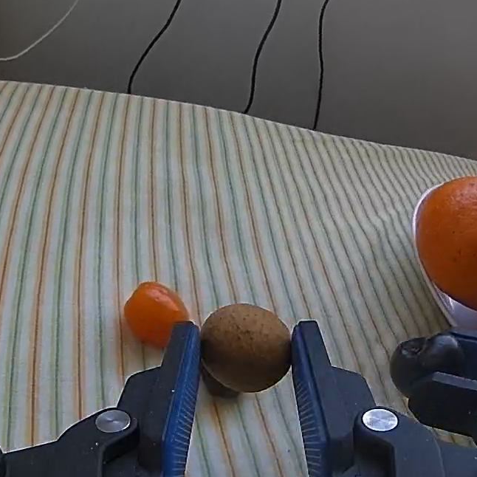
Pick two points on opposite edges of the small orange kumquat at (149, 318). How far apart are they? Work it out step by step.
Physical span ≈ 2.5 cm
Edge pixels: (134, 336), (173, 290)
Span in the image = √((173 - 134)² + (336 - 290)²) = 60 px
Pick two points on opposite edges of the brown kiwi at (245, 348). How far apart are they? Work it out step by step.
Physical span ≈ 2.6 cm
Edge pixels: (245, 303), (245, 393)
Span in the image = 393 - 303 = 90 px
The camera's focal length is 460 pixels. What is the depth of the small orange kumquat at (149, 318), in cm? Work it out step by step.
Distance = focal length × physical span / span in the image = 460 × 2.5 / 60 = 19.2 cm
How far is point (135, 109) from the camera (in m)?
0.30
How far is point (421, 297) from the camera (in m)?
0.26
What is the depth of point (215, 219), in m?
0.25
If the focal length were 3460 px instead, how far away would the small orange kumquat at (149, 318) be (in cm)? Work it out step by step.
Distance = focal length × physical span / span in the image = 3460 × 2.5 / 60 = 144.2 cm
